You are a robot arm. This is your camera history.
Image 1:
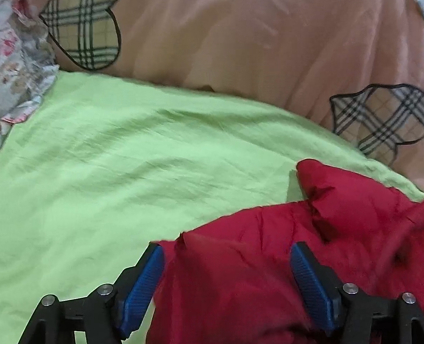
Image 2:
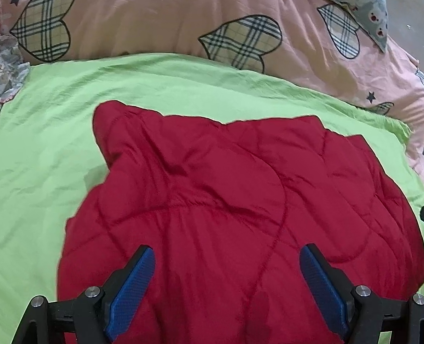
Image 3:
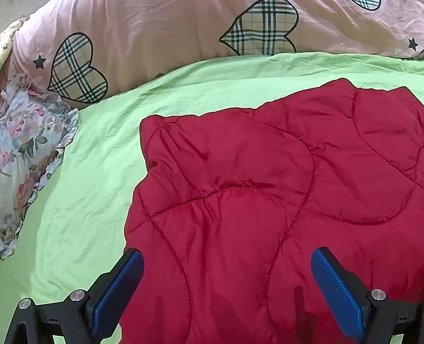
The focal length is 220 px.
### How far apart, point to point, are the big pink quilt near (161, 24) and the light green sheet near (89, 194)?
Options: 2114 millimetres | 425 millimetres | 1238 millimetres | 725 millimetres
425 millimetres

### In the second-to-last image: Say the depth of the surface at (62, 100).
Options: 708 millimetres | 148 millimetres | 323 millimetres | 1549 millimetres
323 millimetres

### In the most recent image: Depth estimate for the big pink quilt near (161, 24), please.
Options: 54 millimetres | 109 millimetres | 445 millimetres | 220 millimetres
445 millimetres

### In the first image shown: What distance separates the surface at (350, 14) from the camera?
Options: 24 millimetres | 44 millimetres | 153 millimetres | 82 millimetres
153 millimetres

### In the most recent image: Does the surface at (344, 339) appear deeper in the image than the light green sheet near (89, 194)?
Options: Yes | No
No

